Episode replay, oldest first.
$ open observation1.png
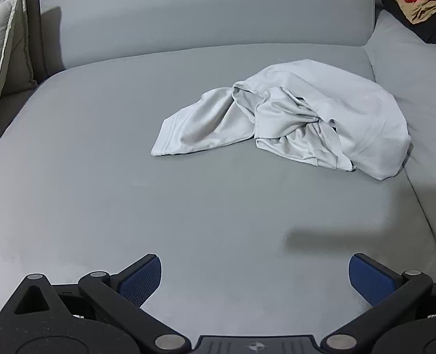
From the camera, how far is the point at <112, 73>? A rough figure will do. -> ~58 cm
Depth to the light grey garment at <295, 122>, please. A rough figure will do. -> ~38 cm
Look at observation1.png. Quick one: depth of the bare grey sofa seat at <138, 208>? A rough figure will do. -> ~36 cm
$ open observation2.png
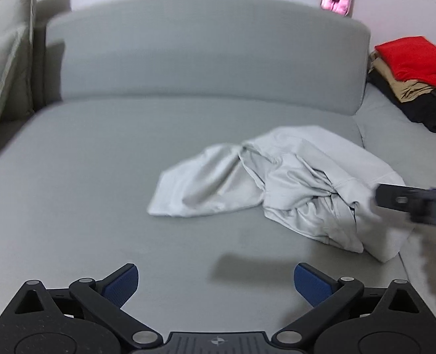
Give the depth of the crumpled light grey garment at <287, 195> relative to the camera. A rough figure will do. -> ~30 cm
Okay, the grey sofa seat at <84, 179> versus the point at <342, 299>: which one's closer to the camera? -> the point at <342, 299>
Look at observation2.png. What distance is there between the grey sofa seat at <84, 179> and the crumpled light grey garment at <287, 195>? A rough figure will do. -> ~29 cm
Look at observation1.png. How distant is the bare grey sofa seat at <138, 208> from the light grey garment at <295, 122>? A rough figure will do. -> ~23 cm
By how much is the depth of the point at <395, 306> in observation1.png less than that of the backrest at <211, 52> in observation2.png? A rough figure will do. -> 43 cm
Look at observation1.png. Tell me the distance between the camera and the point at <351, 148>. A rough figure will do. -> ~32 cm
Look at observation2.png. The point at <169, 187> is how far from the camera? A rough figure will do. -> ~33 cm
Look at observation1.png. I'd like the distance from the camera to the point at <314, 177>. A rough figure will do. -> ~35 cm
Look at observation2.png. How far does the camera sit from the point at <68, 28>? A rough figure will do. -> ~47 cm
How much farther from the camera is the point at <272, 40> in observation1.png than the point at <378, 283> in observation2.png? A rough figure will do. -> 34 cm
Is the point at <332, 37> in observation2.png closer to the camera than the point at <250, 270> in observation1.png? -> no
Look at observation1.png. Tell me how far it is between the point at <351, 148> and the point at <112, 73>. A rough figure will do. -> ~50 cm
